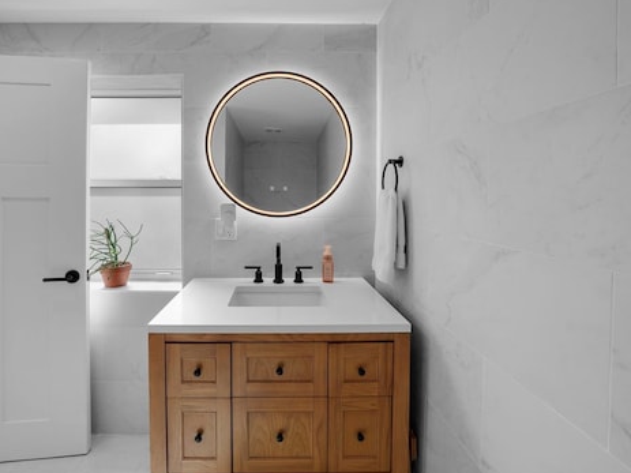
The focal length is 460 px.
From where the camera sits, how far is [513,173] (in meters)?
1.13

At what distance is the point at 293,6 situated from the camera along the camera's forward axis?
6.96ft

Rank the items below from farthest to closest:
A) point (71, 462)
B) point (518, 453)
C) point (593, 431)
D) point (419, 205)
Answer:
1. point (71, 462)
2. point (419, 205)
3. point (518, 453)
4. point (593, 431)

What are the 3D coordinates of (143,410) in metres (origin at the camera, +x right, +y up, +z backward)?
(-0.92, -0.93, -2.41)

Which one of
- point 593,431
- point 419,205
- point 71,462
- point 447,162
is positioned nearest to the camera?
point 593,431

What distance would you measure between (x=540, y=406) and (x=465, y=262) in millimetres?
457

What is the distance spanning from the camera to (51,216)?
2.08 m

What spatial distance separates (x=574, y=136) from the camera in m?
0.92

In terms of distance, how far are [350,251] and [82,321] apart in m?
1.41

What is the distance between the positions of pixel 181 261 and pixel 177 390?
0.96m

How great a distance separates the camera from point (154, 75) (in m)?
2.31

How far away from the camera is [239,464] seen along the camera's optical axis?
1648 mm

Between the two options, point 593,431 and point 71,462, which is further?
point 71,462

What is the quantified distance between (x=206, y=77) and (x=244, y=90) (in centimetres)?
21

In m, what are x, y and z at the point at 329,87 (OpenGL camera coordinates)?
(0.07, 0.79, -2.40)

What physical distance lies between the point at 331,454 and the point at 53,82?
6.72 ft

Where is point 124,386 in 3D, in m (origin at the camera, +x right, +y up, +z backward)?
(-1.02, -0.80, -2.39)

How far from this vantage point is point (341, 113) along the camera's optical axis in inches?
94.5

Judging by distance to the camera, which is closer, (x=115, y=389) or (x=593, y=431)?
(x=593, y=431)

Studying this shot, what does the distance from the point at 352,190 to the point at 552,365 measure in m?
1.57

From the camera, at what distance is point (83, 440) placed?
2.20m

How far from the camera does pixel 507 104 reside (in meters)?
1.13

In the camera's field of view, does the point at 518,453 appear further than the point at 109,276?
No
